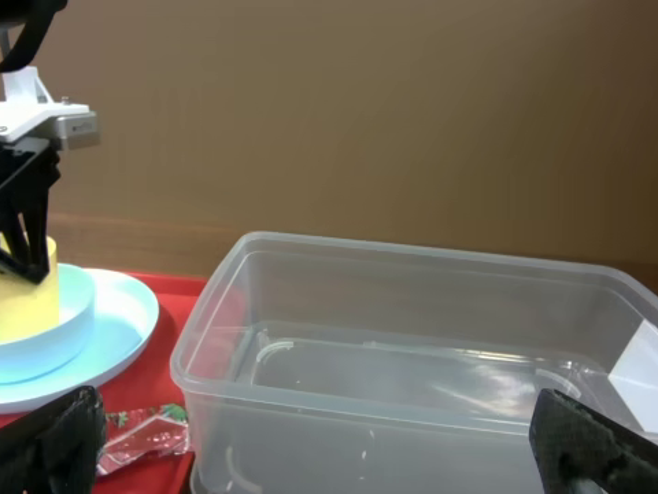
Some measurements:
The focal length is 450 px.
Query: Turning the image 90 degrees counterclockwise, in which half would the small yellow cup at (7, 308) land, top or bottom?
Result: bottom
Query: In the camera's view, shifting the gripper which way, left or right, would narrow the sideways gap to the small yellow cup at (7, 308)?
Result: left
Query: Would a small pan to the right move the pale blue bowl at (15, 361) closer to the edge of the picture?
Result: yes
